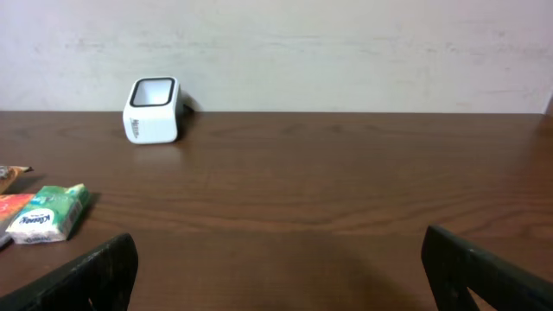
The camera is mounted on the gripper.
fingertip-to-green packet distance = 0.322m
